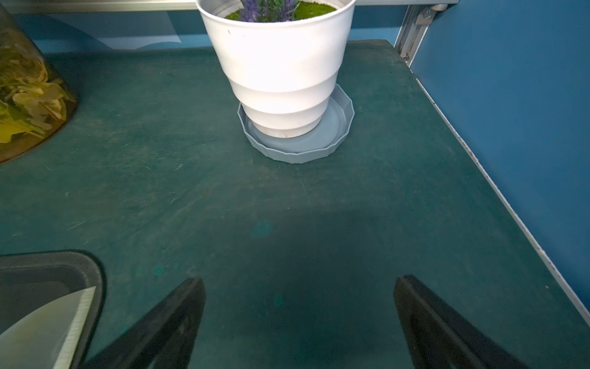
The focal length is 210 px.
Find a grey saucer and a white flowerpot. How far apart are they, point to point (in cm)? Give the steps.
Grey saucer: pixel (296, 150), depth ≈ 23.1 cm
White flowerpot: pixel (281, 60), depth ≈ 15.1 cm
Gap in the image plane ≈ 5.2 cm
Depth gap = 23.1 - 15.1 = 8.0 cm
Total distance = sqrt(gap in the image plane^2 + depth gap^2) = sqrt(5.2^2 + 8.0^2) = 9.5 cm
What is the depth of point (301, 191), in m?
0.216
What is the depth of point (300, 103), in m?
0.186
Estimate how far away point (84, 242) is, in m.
0.179
